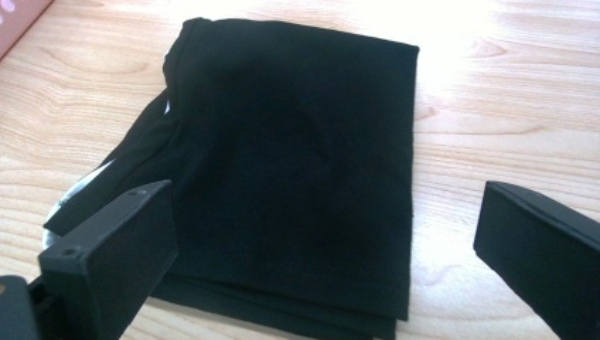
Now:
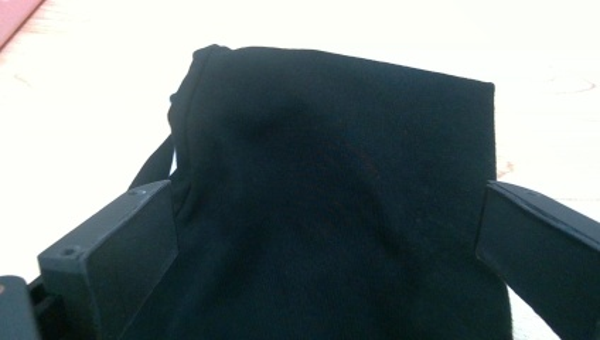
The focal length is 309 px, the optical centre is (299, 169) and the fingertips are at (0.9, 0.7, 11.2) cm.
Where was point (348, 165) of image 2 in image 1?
[298, 102]
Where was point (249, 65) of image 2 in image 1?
[225, 32]
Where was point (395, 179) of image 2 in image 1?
[333, 112]
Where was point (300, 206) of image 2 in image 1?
[261, 132]
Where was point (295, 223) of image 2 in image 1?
[257, 144]
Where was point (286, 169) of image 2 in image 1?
[251, 105]
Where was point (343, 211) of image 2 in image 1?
[293, 135]
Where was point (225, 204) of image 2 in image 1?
[204, 129]
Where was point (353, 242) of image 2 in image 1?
[299, 157]
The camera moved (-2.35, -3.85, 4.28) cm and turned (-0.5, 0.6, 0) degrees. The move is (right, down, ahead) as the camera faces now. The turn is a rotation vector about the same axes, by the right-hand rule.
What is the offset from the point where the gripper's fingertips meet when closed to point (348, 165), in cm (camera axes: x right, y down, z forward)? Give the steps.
Same point in image 1: (298, 102)
Lens distortion: small
Without the rotation = (298, 102) rotated by (0.5, -0.6, 0) degrees = (295, 99)
Parallax in y = 99 - 165 = -66 px
Pixels from centre = 99 - 169 = -70 px
Depth = (focal length * move down - pixels from centre * move ahead) / parallax = (309 * (-3.85) - (-70) * 4.28) / (-66) = (-1189.65 - (-299.6)) / (-66) = -890.05 / (-66) = 13.5 cm
Right of the camera = (x - centre x) * depth / focal length = (348 - 299) * 13.5 / 309 = 2.1 cm
Down from the camera = (y - centre y) * depth / focal length = (165 - 169) * 13.5 / 309 = -0.2 cm
Offset = (right, down, depth) - fingertips = (2.1, -0.2, 13.5) - (0.9, 0.7, 11.2) = (1.2, -0.9, 2.3) cm
Is that point where the fingertips would close? no
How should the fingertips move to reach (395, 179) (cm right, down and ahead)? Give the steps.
Same point in image 1: (333, 112)
Lens distortion: small
Without the rotation = (333, 112) rotated by (0.5, -0.6, 0) degrees = (330, 109)
Parallax in y = 109 - 179 = -70 px
Pixels from centre = 109 - 169 = -60 px
Depth = (focal length * move down - pixels from centre * move ahead) / parallax = (309 * (-3.85) - (-60) * 4.28) / (-70) = (-1189.65 - (-256.8)) / (-70) = -932.85 / (-70) = 13.3 cm
Right of the camera = (x - centre x) * depth / focal length = (395 - 299) * 13.3 / 309 = 4.1 cm
Down from the camera = (y - centre y) * depth / focal length = (179 - 169) * 13.3 / 309 = 0.4 cm
Offset = (right, down, depth) - fingertips = (4.1, 0.4, 13.3) - (0.9, 0.7, 11.2) = (3.2, -0.3, 2.1) cm
Is that point where the fingertips would close? no
